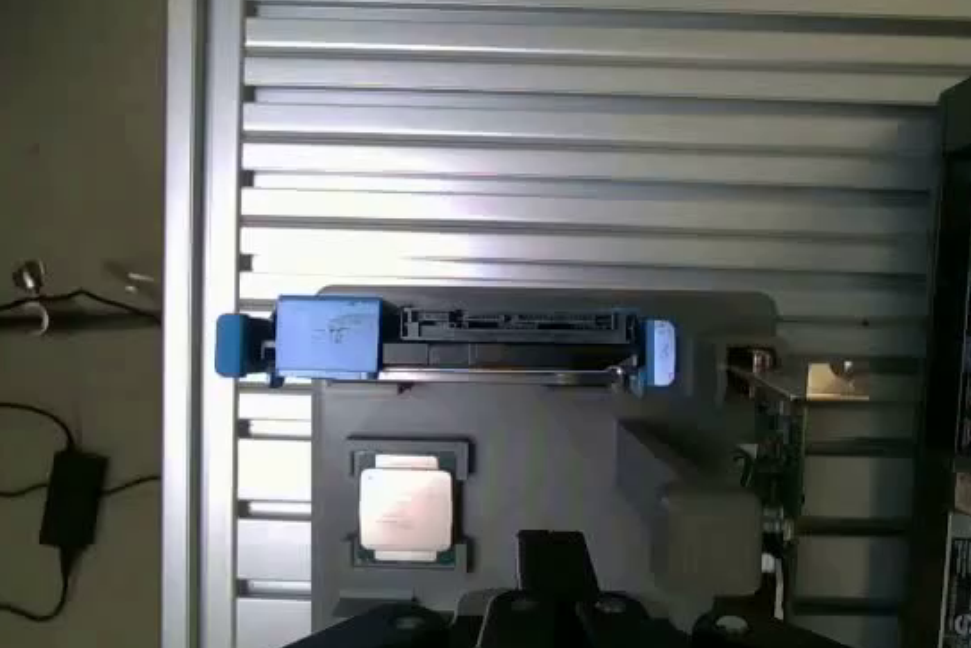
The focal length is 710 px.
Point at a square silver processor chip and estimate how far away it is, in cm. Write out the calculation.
Location: (403, 503)
Opposite edges: (405, 469), (405, 561)
Size in the image = 561 - 469 = 92 px
Actual size ≈ 4.3 cm
Distance from the camera = focal length * actual size / size in the image = 710 * 4.3 / 92 = 33.2 cm
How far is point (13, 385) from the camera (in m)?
1.20
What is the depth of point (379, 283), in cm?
33.8
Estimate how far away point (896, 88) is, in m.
0.33
